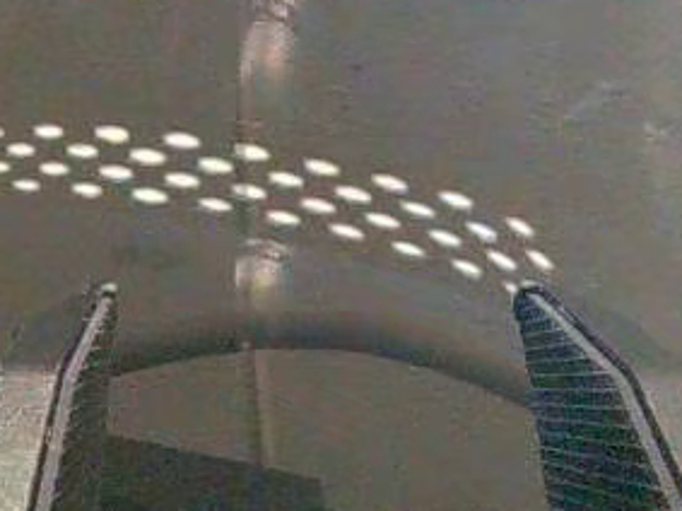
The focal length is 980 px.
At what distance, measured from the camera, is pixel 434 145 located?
28.4 centimetres

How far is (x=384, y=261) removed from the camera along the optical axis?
293 millimetres

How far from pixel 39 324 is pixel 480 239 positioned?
0.662 feet

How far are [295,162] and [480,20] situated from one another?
6.8 cm

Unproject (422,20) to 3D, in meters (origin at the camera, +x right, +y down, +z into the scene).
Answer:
(0.023, -0.068, 0.280)

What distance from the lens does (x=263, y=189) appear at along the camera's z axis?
29.8cm

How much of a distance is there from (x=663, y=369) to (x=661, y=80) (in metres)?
0.191

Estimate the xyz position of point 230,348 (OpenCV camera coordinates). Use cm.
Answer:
(-3.6, 2.9, 31.0)

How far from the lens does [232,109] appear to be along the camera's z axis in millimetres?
297

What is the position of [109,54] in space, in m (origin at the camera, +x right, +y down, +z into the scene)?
(-0.075, -0.065, 0.304)

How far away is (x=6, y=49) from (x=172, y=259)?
91mm

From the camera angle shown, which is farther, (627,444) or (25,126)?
(25,126)

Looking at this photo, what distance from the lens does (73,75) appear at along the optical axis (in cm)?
30.8

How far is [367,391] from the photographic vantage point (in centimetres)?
30.0

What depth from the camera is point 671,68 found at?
0.267 m

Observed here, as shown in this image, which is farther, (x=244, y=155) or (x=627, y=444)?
(x=244, y=155)

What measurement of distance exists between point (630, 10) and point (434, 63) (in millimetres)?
53

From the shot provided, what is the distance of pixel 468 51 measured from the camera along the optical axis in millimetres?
279

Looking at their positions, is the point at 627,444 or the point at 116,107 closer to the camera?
the point at 627,444

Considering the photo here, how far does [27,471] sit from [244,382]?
23.4 cm

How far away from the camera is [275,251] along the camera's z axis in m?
0.301
